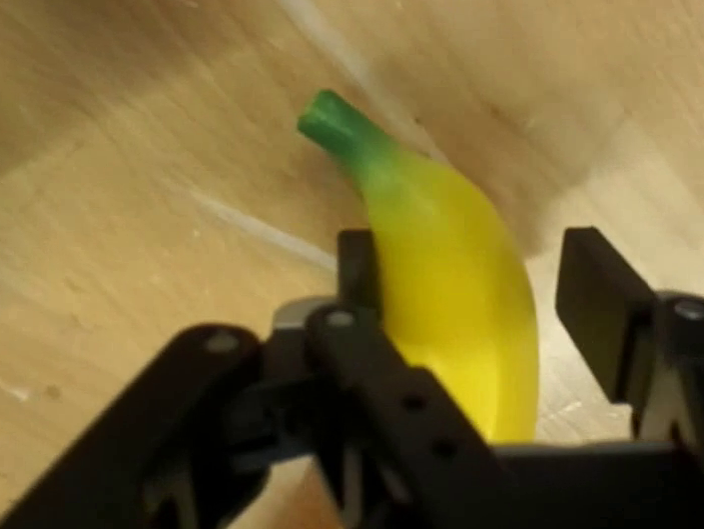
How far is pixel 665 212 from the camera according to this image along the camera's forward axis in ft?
0.61

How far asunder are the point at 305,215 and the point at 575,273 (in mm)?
64

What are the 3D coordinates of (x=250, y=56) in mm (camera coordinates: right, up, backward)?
(-23, 47, -167)

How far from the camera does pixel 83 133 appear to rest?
16.9 cm

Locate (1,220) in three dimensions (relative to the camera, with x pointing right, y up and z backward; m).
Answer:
(-0.082, 0.010, -0.173)

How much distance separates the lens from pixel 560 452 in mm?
92

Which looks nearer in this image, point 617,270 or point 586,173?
point 617,270

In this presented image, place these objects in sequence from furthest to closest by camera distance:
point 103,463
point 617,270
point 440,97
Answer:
point 440,97 → point 617,270 → point 103,463

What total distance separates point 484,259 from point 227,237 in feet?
0.20

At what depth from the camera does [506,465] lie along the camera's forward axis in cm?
9.0

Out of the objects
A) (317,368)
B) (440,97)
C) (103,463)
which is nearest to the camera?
(103,463)

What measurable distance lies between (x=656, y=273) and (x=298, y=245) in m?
0.09

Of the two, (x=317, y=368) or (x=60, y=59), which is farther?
(x=60, y=59)

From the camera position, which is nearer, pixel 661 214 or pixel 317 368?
pixel 317 368

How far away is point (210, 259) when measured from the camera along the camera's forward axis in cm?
17.7

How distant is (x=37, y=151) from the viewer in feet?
0.56

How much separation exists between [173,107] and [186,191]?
1.9 cm

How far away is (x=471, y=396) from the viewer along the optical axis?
0.16m

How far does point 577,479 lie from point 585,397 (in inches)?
4.95

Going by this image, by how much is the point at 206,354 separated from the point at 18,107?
0.09m

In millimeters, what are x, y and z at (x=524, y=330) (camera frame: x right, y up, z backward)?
(38, -15, -162)

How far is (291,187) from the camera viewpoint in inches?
6.87

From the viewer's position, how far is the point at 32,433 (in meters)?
0.19
